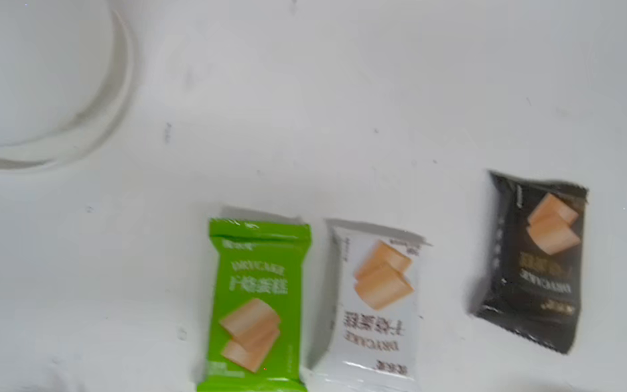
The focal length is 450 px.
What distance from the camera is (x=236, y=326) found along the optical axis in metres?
0.210

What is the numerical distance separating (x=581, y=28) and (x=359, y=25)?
0.147 meters

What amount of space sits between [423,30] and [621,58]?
0.129 metres

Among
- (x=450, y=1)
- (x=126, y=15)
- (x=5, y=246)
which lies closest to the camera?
(x=5, y=246)

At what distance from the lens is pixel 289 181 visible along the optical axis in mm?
261

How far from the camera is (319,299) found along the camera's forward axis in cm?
23.7

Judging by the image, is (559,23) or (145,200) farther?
(559,23)

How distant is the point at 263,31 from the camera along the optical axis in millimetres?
299

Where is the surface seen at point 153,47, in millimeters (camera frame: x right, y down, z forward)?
(-100, -84, 284)

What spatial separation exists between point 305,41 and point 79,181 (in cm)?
15.9

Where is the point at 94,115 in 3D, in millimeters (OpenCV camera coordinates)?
(-120, -40, 241)

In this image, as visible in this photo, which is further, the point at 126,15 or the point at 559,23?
the point at 559,23

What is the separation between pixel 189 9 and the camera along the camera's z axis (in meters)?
0.298

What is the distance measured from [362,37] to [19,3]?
0.198 meters

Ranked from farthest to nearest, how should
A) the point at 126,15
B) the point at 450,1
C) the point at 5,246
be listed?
the point at 450,1 > the point at 126,15 > the point at 5,246

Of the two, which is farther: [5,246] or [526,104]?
[526,104]

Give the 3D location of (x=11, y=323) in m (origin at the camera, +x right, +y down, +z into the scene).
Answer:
(-0.155, 0.060, 0.209)

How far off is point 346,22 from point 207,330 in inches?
7.95

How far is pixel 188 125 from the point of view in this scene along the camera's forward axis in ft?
0.873

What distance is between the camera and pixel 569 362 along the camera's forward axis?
9.57 inches

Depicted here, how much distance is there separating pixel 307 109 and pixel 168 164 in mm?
88

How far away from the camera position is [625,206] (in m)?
0.285

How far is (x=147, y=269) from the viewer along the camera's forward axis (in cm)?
22.9
